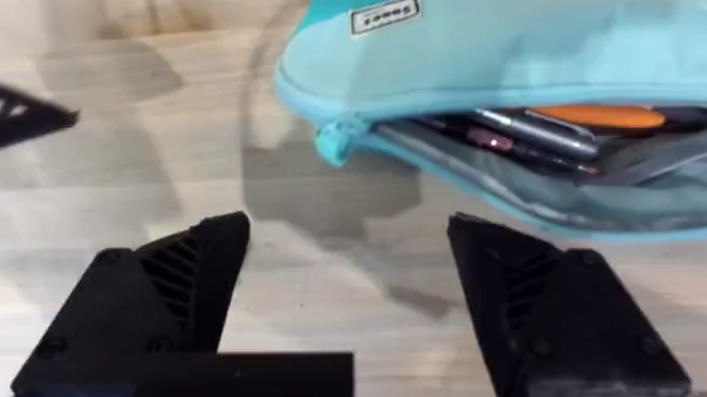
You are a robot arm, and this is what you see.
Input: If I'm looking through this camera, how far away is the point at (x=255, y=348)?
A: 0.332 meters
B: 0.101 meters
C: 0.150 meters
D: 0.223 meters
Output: A: 0.332 meters
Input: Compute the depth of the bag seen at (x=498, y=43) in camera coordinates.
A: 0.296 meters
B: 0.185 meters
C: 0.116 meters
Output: B: 0.185 meters
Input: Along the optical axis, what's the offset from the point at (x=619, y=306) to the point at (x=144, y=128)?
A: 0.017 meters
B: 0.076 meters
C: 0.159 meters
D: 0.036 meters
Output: C: 0.159 meters
